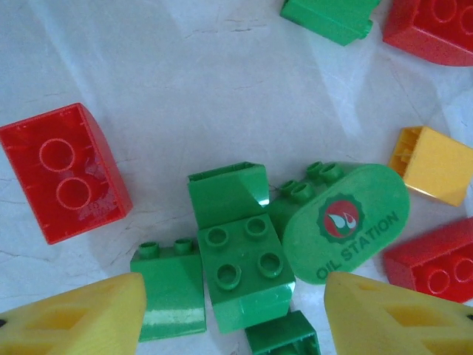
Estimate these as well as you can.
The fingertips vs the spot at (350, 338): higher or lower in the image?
In the image, the fingertips appear higher than the spot at (350, 338).

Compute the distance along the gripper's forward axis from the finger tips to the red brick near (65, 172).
I'd say 3.6 cm.

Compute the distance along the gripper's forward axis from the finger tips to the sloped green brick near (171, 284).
I'd say 2.8 cm.

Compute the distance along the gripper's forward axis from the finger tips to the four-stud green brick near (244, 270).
I'd say 1.4 cm.

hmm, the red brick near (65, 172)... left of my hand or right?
Easy: left.

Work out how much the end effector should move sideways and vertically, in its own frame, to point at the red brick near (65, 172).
In the gripper's frame, pointing the fingers straight at the red brick near (65, 172) calls for a shift of 6.7 cm to the left and 2.4 cm up.

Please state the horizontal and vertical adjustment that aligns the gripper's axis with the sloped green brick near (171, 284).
The gripper should go 2.8 cm to the left and 2.7 cm down.

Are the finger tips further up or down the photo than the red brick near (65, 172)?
The finger tips are further down in the photo.

